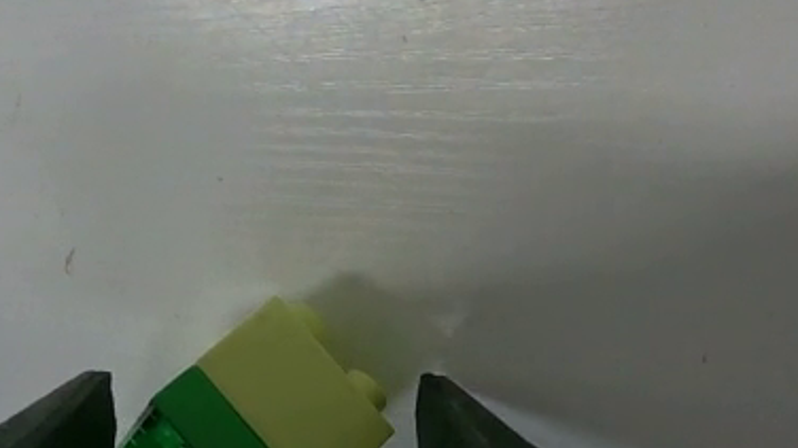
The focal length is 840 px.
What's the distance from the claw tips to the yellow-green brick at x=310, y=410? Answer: 1.7 cm.
